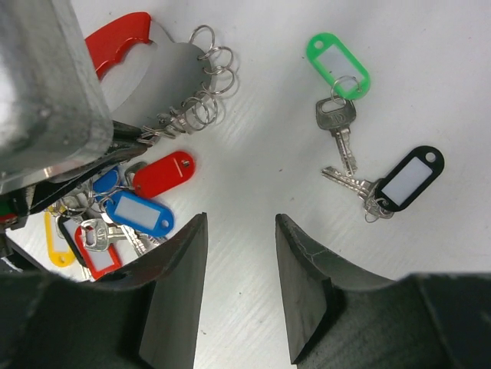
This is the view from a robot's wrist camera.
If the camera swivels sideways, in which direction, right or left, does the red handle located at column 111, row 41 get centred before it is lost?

left

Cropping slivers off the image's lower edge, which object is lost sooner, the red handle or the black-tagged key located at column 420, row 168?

the black-tagged key

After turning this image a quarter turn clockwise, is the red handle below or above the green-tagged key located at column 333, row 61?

above

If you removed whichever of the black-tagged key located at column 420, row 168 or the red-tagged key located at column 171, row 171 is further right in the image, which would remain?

the red-tagged key

